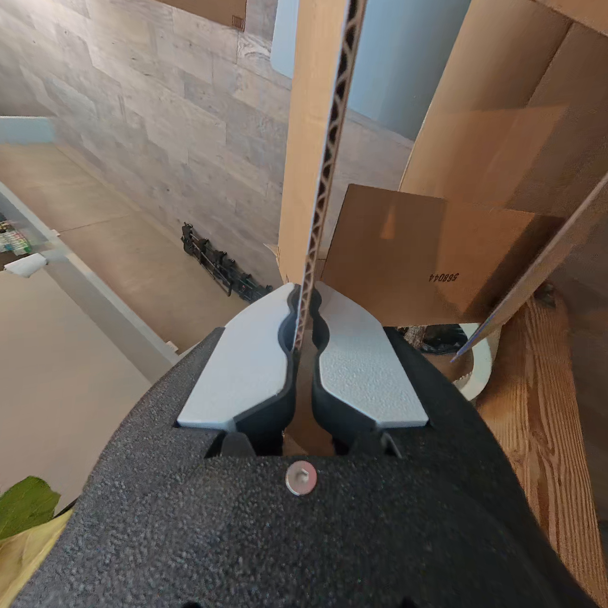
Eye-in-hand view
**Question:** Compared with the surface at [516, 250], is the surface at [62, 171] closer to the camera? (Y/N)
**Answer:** N.

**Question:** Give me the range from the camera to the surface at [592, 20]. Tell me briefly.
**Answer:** Approximately 11.8 cm.

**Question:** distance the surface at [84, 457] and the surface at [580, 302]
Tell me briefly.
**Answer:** Estimated: 423.3 cm.

